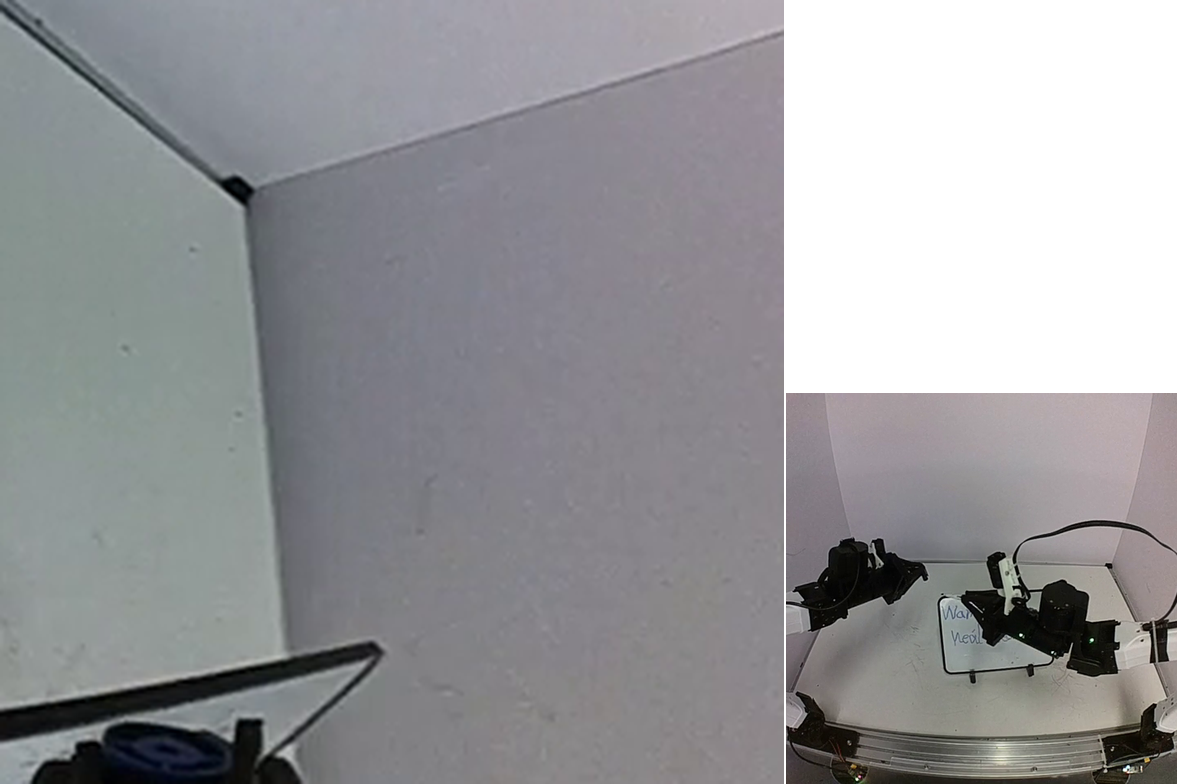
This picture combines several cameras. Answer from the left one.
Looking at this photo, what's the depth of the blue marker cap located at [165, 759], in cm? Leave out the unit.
8.9
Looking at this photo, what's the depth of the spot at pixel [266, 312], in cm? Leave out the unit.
94.8
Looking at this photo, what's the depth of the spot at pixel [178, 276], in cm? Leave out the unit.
78.9
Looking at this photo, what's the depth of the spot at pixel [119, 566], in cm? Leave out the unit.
63.3
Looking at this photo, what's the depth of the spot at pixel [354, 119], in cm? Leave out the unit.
88.7
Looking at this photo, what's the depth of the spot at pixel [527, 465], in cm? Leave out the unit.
85.2
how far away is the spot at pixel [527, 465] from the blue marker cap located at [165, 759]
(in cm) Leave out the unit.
77.3
